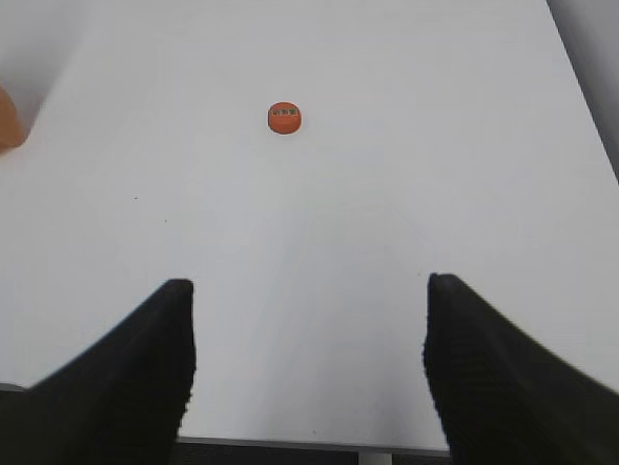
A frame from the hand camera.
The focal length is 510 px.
camera depth of the spot at x=500, y=457 = 8.2 centimetres
the spot at x=33, y=239 camera depth = 37.6 centimetres
Distance (the spot at x=500, y=457, the spot at x=450, y=44) = 52.0 centimetres
the spot at x=114, y=456 distance from viewpoint = 7.6 centimetres
depth reading for the spot at x=519, y=76 = 51.1 centimetres
measured distance the spot at x=562, y=277 to the spot at x=33, y=239 = 38.7 centimetres
the spot at x=450, y=44 depth (from camera) = 53.2 centimetres
closer to viewer the spot at x=562, y=277 vs the spot at x=140, y=99 = The spot at x=562, y=277
